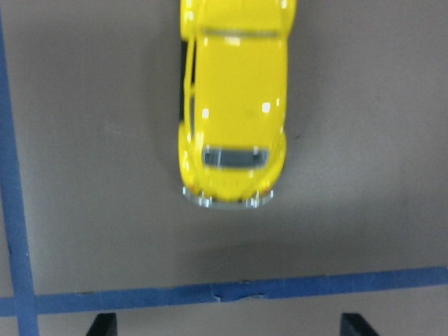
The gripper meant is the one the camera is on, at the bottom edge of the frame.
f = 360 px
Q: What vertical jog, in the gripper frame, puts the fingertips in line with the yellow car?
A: 0.093 metres up
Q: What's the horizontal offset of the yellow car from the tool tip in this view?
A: 0.001 metres to the right
